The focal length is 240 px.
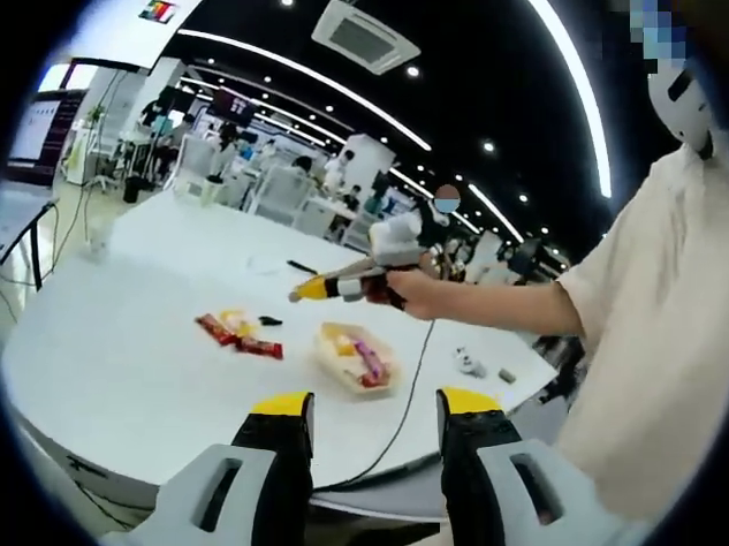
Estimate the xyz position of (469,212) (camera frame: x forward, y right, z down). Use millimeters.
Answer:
(4802, 2238, -1306)

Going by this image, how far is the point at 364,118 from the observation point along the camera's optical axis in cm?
475.7

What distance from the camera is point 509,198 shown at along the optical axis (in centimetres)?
430.8

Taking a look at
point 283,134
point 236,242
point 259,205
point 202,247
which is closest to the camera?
point 202,247

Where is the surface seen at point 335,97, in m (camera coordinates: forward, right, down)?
(4.208, -0.635, -3.734)

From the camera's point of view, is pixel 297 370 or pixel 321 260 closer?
pixel 297 370

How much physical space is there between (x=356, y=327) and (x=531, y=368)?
3.739ft

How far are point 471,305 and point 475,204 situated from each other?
518.0cm

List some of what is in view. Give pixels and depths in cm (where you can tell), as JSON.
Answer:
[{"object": "yellow-wrapped snack", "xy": [237, 323], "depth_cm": 41.8}, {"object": "shallow clear plastic container", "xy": [357, 359]}, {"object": "round white tabletop", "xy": [136, 353]}]

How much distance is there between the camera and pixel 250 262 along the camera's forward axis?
2.283 feet

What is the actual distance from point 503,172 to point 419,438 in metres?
4.601

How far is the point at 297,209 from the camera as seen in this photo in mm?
2274

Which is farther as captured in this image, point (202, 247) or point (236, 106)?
point (236, 106)

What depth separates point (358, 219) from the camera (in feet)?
11.110

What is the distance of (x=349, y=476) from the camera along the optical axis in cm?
25.4

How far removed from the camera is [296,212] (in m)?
2.262

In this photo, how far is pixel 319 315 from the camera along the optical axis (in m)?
0.630

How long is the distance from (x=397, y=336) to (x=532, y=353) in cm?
135.6
